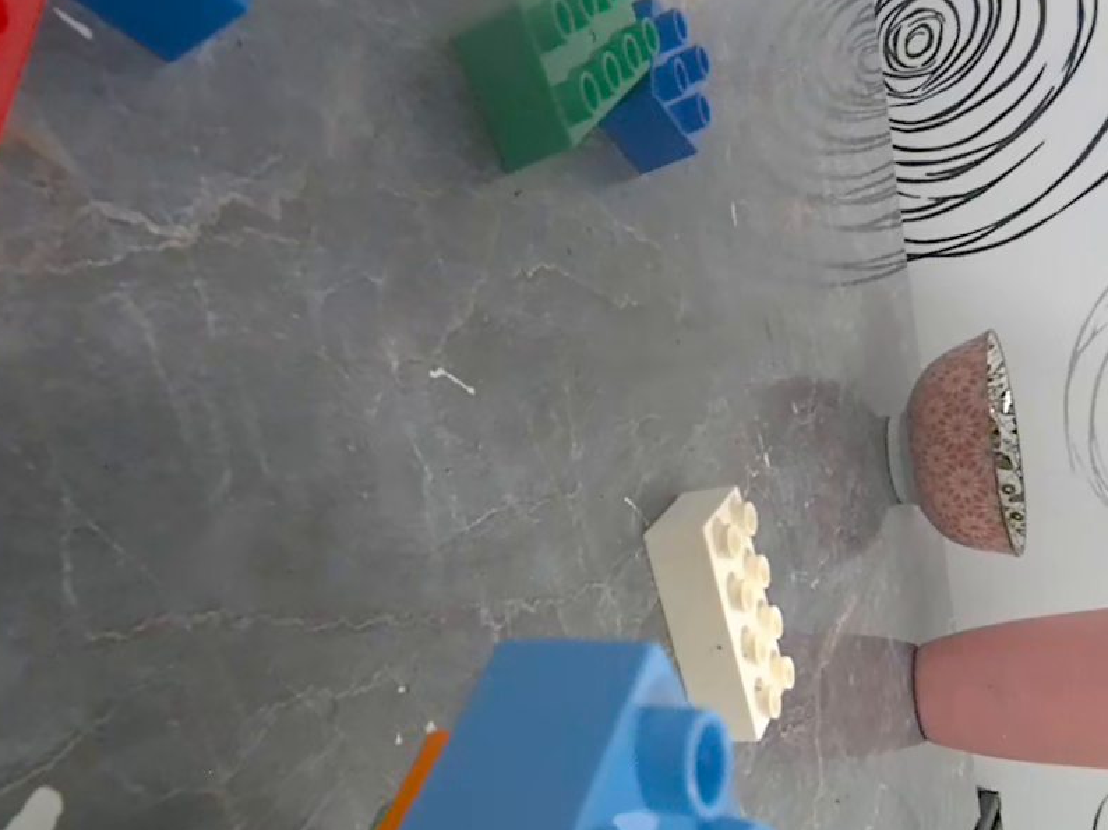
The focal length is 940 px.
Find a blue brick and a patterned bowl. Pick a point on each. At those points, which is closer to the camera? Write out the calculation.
Blue brick: pixel (660, 119), depth ≈ 27.1 cm
Patterned bowl: pixel (957, 427), depth ≈ 48.2 cm
Compare the depths: 27.1 < 48.2
Answer: blue brick
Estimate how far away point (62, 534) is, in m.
0.125
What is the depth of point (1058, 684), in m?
0.472
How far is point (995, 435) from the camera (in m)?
0.476
